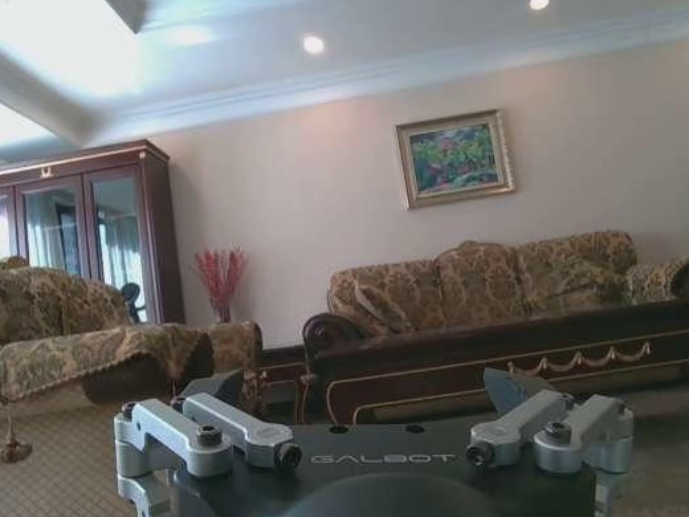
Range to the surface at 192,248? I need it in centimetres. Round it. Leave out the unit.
377
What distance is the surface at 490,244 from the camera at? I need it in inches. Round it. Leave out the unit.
135
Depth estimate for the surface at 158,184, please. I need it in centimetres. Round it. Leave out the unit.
362
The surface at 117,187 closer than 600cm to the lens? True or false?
True
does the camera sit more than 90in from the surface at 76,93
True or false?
True
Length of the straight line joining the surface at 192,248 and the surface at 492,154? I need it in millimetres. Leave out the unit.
2235
